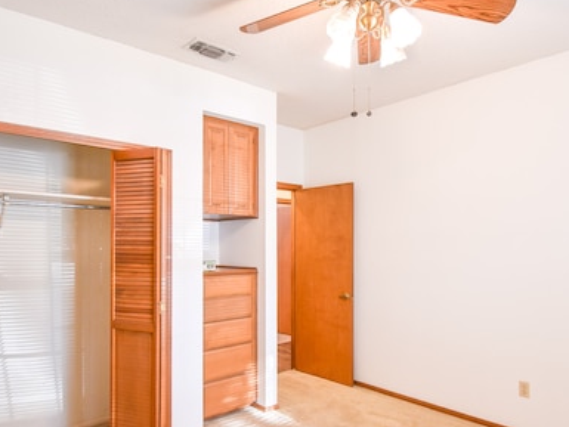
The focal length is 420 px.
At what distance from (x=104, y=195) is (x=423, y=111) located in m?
2.73

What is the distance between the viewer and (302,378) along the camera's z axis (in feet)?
14.0

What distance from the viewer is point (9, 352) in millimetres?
2881

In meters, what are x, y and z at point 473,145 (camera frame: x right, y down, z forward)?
(1.51, -0.53, 3.31)

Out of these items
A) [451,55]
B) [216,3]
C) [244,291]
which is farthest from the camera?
[244,291]

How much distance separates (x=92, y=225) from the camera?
10.8 feet

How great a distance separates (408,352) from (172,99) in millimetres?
2847

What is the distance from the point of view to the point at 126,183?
2690 mm

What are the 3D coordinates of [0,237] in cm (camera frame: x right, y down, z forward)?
(-190, 17, 291)

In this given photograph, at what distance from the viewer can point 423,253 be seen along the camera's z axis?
359 centimetres

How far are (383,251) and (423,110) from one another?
131cm

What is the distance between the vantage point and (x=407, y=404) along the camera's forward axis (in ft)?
11.6

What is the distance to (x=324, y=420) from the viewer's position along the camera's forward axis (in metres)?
3.19

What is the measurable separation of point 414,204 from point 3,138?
10.3 ft

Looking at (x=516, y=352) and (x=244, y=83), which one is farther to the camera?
(x=244, y=83)

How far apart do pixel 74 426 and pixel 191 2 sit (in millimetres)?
3000

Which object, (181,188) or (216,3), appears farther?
(181,188)

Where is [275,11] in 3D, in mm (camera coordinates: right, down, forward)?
(-43, -1132, 2468)

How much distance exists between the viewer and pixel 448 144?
11.4 ft

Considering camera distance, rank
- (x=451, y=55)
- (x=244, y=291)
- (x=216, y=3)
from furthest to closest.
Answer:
(x=244, y=291) > (x=451, y=55) > (x=216, y=3)

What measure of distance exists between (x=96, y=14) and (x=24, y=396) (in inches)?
99.7

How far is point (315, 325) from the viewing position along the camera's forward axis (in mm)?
4387

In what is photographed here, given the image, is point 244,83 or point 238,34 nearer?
point 238,34
